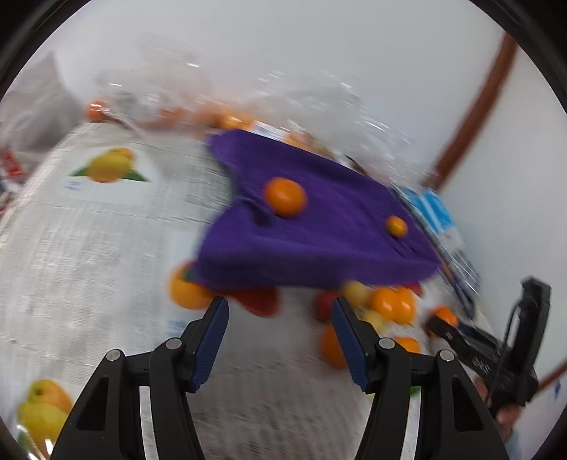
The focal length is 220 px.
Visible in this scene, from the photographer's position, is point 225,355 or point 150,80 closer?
point 225,355

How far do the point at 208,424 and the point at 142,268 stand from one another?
107 millimetres

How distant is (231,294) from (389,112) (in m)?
0.589

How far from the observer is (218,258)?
0.436 feet

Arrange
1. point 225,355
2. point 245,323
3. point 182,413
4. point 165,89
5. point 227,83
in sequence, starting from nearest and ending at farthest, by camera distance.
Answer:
point 182,413
point 225,355
point 245,323
point 165,89
point 227,83

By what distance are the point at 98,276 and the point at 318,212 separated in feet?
0.774

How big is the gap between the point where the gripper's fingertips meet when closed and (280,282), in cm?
3.2

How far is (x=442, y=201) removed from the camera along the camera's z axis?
2.063ft

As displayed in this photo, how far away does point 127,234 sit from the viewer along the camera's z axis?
5.33 inches

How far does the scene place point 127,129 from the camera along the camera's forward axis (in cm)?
21.5

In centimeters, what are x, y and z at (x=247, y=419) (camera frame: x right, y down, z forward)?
(-1.8, 9.8, 9.3)

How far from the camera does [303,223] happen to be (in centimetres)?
23.3

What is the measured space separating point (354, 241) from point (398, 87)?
475 mm

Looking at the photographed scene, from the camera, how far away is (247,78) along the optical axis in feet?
1.073

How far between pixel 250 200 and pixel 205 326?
102 millimetres

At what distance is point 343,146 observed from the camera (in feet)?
1.381

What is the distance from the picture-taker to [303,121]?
386mm

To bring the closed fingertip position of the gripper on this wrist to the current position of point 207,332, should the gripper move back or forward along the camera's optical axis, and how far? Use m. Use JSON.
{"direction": "back", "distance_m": 0.051}

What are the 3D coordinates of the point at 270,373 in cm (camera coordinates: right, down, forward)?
(-0.6, 8.0, 11.9)

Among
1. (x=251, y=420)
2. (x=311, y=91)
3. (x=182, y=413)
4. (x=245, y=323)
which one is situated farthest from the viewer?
(x=311, y=91)

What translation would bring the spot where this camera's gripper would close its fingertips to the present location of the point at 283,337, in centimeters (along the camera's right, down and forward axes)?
(0.3, 2.9, 1.0)

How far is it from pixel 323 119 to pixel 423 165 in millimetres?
469

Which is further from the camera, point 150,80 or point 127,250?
point 150,80

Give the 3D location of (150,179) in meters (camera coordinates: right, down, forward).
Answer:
(-0.129, -0.065, 0.182)

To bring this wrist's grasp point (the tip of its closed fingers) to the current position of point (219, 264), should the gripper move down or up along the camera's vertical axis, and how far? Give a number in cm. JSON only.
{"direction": "up", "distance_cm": 2.3}

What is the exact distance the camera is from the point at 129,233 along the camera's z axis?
0.450 feet

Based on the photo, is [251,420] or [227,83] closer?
[251,420]
